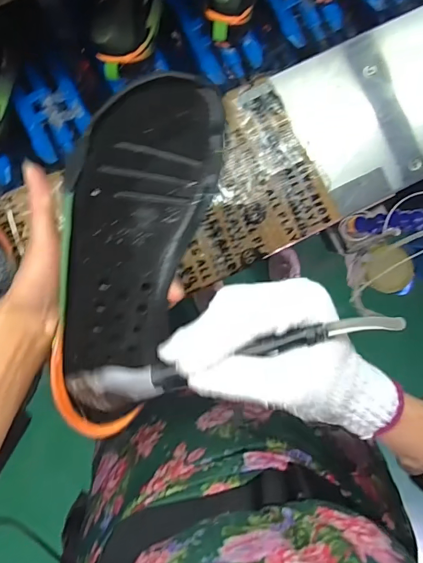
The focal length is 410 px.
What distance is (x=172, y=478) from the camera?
383 mm

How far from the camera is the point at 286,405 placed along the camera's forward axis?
0.835ft

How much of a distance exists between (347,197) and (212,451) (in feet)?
1.303

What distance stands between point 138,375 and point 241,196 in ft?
1.212

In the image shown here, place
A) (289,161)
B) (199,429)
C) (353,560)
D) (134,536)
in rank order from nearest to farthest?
(353,560), (134,536), (199,429), (289,161)

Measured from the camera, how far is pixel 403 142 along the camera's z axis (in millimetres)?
986

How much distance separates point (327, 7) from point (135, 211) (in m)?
0.530

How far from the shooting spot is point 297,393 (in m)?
0.254

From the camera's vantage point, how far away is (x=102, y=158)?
28.5 cm

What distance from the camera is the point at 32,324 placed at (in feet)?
1.081

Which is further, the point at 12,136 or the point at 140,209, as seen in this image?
the point at 12,136

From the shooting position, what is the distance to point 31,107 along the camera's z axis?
60.3cm

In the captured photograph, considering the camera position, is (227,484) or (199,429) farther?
(199,429)

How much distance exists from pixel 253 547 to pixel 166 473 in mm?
140

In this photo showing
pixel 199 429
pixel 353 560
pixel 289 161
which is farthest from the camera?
pixel 289 161

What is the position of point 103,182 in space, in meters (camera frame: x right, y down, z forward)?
(-0.078, -0.073, 0.295)

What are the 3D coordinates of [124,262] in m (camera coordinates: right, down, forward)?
(-0.066, -0.017, 0.320)

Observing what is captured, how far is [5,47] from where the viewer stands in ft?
1.724

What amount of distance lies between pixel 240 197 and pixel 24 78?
36.1 cm

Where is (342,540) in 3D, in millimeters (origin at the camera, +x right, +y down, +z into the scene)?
(73, 141, 246)

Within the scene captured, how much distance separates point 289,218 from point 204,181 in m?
0.312

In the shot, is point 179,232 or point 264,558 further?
point 179,232

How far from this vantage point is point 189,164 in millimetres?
299
